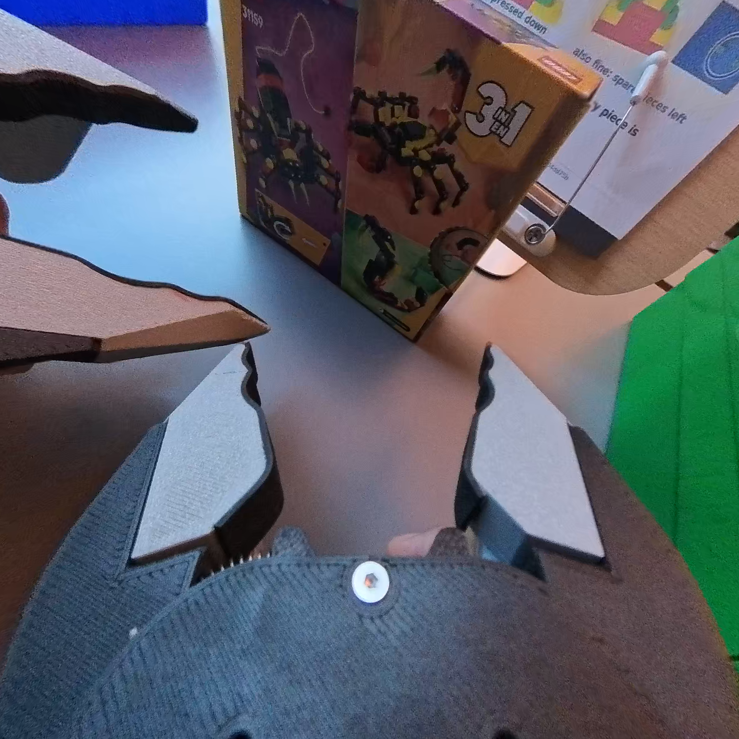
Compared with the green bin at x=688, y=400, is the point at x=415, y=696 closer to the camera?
yes
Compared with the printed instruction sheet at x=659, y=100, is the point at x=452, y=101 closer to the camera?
yes
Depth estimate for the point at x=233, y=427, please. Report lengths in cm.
about 8.5 cm
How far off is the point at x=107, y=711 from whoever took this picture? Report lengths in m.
about 0.038 m
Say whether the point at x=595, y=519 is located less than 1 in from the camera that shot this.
no
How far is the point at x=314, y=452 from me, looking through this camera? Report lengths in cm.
about 16.2 cm
